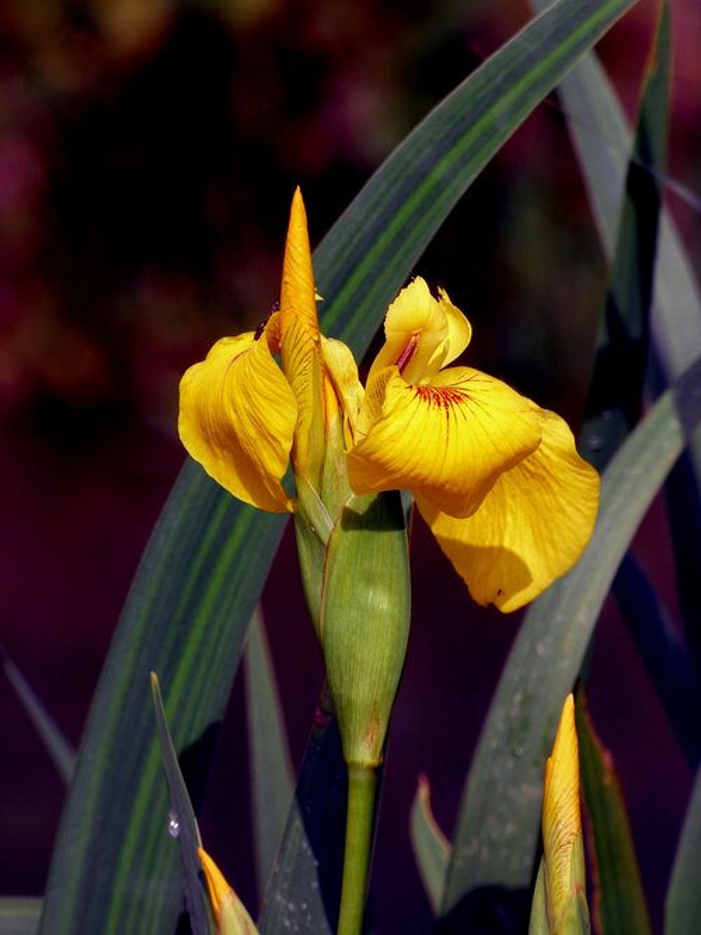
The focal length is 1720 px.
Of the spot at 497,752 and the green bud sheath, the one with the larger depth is the spot at 497,752.
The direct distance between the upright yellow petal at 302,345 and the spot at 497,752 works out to 14.0 cm.
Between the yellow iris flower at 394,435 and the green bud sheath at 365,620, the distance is 3.7 cm.
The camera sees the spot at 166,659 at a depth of 39.2 cm.
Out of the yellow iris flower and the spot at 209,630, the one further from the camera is the spot at 209,630.
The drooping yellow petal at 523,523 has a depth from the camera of 34.5 cm.
